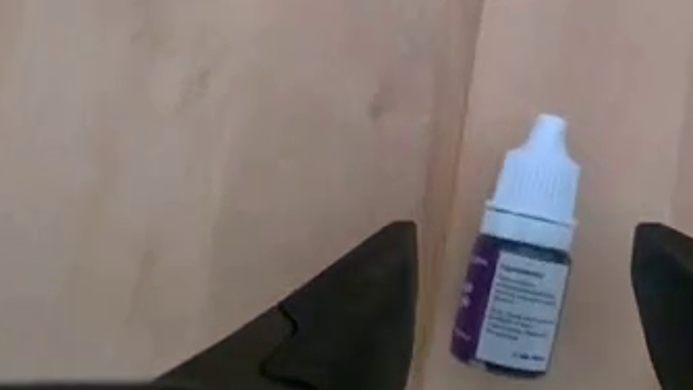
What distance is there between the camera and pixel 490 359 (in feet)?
0.414

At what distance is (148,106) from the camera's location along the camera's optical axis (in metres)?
0.146

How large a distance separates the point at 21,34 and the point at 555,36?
0.364 ft

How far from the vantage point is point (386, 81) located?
14.2 cm

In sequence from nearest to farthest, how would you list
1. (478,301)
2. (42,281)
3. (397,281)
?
(397,281) → (478,301) → (42,281)

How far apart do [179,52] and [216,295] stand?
0.166 ft

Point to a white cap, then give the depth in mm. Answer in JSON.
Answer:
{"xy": [534, 187], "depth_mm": 129}

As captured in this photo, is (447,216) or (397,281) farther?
(447,216)

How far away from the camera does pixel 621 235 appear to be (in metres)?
0.138

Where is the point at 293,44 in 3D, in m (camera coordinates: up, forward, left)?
(0.032, 0.144, 0.011)

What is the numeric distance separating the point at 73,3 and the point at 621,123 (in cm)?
11.8

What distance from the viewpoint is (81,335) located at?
0.147m

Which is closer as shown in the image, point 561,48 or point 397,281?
point 397,281

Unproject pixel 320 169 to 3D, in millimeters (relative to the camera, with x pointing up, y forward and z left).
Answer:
(6, 143, 5)

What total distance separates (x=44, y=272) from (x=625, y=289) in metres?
0.119

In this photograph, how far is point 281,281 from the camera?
0.144m

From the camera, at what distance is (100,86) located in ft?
0.483

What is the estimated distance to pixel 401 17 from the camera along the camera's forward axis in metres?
0.142
